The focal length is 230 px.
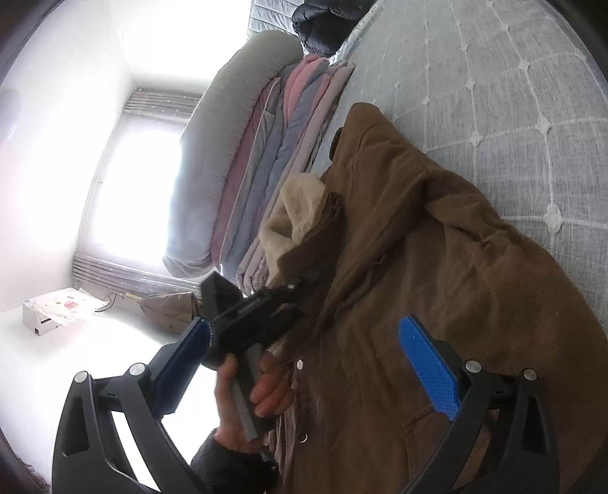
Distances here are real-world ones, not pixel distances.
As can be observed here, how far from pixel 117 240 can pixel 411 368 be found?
117.85 inches

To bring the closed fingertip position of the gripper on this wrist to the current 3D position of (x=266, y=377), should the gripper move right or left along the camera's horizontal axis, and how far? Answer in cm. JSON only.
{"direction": "left", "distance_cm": 4.1}

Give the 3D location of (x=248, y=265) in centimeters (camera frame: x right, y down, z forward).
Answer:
(-19.8, 4.5, 82.1)

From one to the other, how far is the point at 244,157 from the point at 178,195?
0.251 meters

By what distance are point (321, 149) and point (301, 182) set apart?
19.3 centimetres

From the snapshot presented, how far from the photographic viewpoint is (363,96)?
400 mm

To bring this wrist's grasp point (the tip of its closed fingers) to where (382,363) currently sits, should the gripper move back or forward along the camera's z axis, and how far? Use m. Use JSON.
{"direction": "forward", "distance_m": 0.039}

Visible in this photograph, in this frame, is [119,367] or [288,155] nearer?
[288,155]

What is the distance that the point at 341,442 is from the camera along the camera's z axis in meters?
0.173

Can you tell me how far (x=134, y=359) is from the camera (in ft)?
4.482

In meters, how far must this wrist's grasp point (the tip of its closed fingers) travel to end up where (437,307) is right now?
0.086

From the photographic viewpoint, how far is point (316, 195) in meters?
0.403

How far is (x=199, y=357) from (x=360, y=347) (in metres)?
0.156

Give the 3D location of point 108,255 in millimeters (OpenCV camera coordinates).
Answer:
(-2299, 33, 2055)

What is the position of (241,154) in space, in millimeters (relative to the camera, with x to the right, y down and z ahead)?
(-192, -301, 656)

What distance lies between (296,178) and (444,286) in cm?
40.8

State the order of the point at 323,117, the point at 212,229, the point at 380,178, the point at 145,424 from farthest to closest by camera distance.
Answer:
the point at 212,229, the point at 323,117, the point at 380,178, the point at 145,424

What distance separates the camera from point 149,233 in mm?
2241

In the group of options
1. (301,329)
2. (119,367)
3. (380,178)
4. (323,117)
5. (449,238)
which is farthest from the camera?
(119,367)

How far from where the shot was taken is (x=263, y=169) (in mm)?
688

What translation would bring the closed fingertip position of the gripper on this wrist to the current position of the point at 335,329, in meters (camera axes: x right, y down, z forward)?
(0.035, 0.051, 0.129)

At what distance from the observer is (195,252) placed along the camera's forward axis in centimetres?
79.1

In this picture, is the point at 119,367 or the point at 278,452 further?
the point at 119,367

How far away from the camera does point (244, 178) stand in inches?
27.08

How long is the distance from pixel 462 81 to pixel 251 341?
0.371 m

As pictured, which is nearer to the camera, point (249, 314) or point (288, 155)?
point (249, 314)

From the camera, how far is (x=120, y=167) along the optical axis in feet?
6.850
